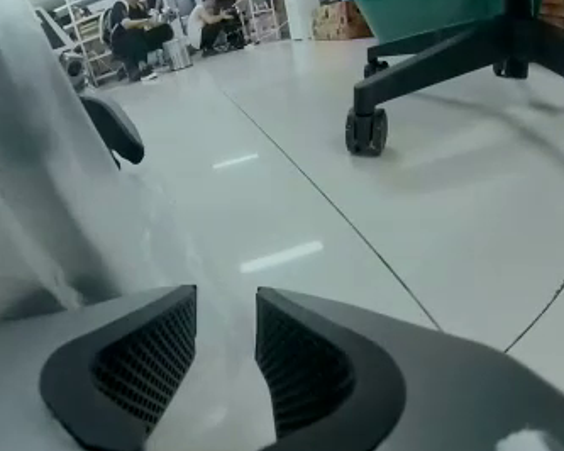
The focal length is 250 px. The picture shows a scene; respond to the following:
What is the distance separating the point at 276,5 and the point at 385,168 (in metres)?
4.085

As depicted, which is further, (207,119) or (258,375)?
(207,119)

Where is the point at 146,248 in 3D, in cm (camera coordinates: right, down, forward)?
(-14.3, 2.9, 25.3)

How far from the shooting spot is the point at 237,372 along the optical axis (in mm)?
161

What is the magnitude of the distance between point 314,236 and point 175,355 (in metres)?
0.169

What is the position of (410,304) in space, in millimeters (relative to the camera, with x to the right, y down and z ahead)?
(92, 58, 182)

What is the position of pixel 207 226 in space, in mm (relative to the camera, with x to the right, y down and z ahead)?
(-81, 2, 273)

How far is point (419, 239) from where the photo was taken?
8.78 inches

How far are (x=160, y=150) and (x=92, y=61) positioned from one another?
5.438m

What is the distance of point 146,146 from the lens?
506mm

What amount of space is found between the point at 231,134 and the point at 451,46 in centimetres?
39.2

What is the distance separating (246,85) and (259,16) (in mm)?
3543

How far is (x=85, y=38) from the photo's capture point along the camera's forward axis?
312.8cm

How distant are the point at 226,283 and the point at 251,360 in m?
0.068

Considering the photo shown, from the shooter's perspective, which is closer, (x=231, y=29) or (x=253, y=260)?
(x=253, y=260)

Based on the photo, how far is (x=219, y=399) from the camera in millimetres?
147

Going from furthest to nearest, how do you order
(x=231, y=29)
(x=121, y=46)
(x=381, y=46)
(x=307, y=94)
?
(x=231, y=29) > (x=121, y=46) > (x=307, y=94) > (x=381, y=46)

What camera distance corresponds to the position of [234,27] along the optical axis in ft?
10.219

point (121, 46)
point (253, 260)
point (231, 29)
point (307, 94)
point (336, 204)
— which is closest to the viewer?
point (253, 260)

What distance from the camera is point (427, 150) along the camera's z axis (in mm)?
327

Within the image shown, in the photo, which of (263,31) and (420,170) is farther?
(263,31)

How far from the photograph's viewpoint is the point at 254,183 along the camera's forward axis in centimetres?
32.7

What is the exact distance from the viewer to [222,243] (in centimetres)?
25.2
